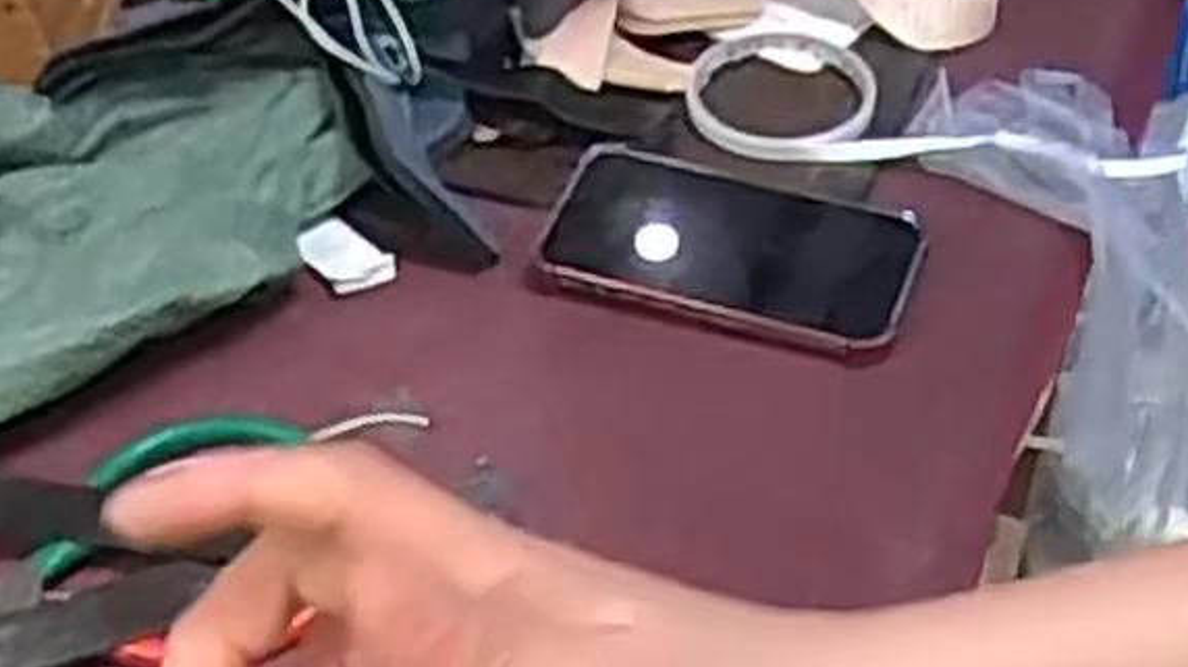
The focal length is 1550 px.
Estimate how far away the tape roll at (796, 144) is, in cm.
70.3
